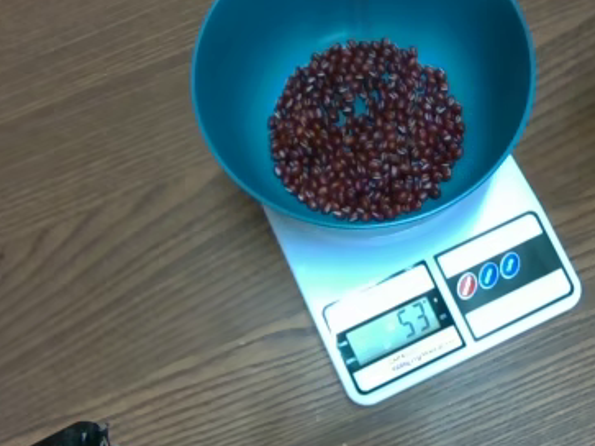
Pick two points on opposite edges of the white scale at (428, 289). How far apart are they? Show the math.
Actual span ≈ 15.2 cm
Edge pixels: (310, 311), (540, 204)
Apparent span = √((540 − 310)² + (311 − 204)²) = 254 px
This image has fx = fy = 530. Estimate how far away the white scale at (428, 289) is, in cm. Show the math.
Depth = focal length × actual span / apparent span = 530 × 15.2 / 254 = 31.7 cm
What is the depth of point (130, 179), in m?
0.358
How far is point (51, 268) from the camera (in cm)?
34.5
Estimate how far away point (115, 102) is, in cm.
37.3
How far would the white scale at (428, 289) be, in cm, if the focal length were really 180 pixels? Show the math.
Depth = focal length × actual span / apparent span = 180 × 15.2 / 254 = 10.8 cm
